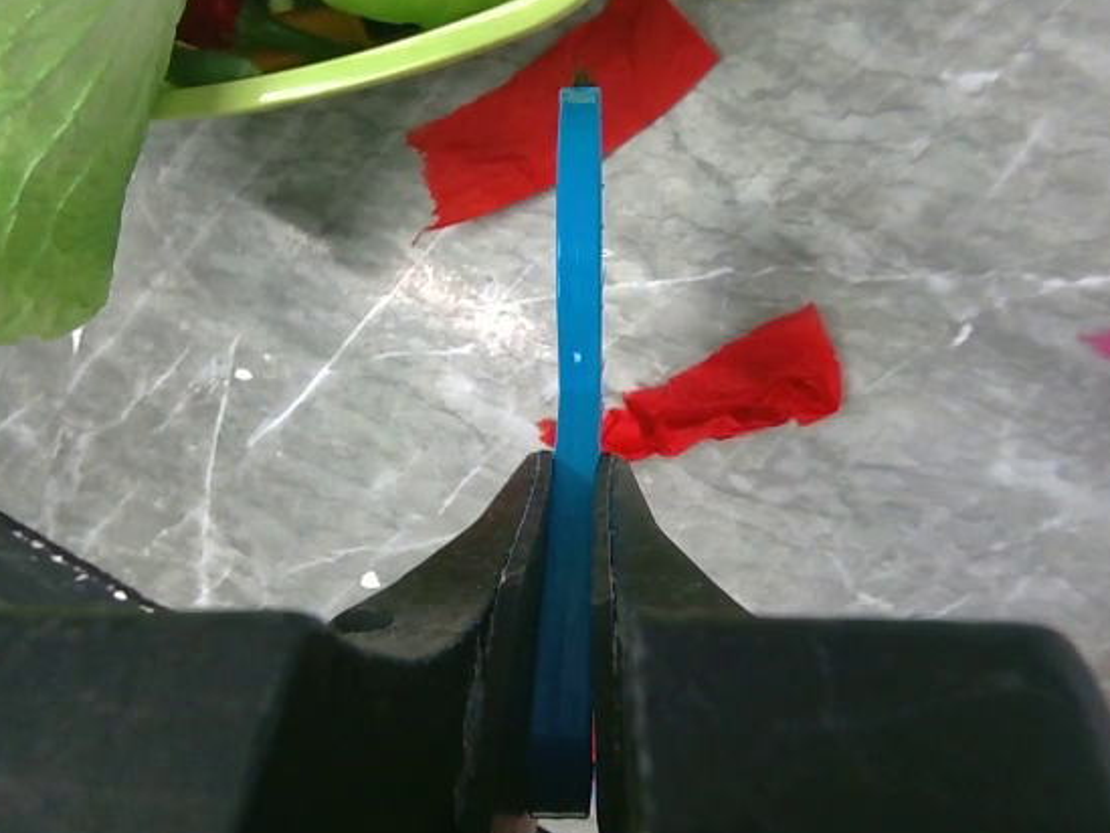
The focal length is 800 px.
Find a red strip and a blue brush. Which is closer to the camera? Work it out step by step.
Red strip: at (490, 154), depth ≈ 29.7 cm
Blue brush: at (557, 652), depth ≈ 3.9 cm
Compare the depths: 3.9 < 29.7
Answer: blue brush
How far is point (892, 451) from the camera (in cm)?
29.0
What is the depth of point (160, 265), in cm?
34.4
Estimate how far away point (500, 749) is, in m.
0.06
